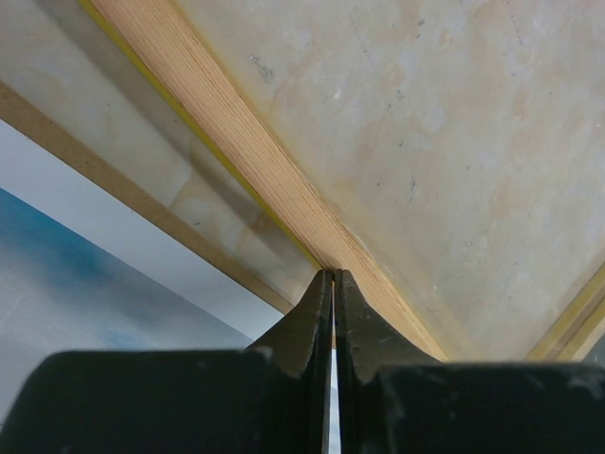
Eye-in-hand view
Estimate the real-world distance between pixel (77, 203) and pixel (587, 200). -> roughly 27 centimeters
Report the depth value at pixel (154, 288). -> roughly 14 centimeters
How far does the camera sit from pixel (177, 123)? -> roughly 13 centimeters
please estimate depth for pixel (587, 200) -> roughly 24 centimeters
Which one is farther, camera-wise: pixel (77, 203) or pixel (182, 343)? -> pixel (182, 343)
